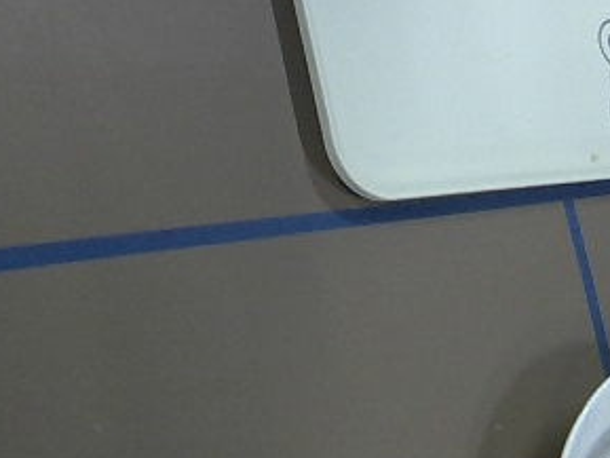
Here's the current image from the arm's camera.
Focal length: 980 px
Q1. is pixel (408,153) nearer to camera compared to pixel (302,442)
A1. No

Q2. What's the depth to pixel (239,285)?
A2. It's roughly 18.3 in from the lens.

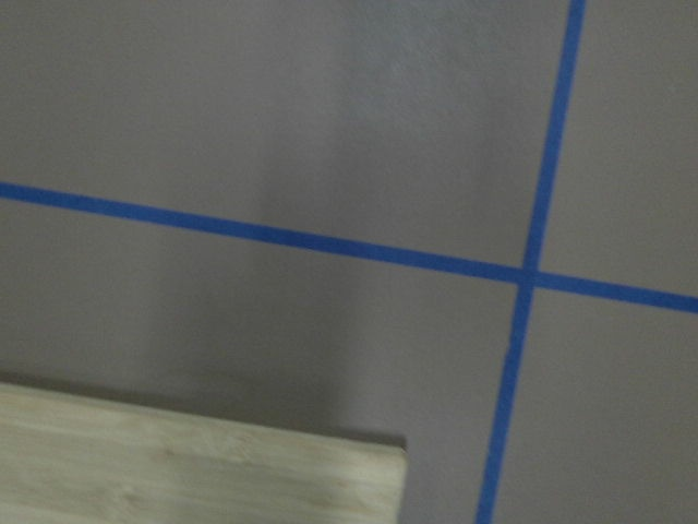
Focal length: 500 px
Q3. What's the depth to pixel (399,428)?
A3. It's roughly 12.3 in from the lens.

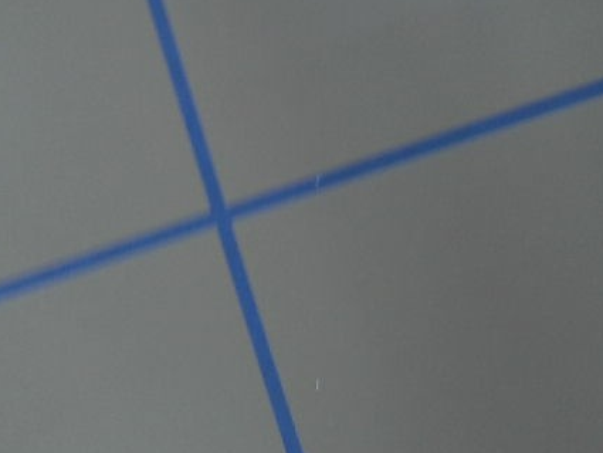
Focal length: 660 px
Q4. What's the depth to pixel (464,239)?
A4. It's roughly 16.6 in from the lens.

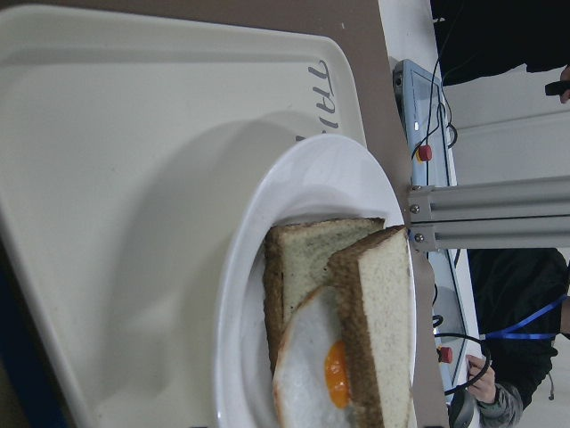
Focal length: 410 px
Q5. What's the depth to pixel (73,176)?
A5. It's roughly 5.8 in from the lens.

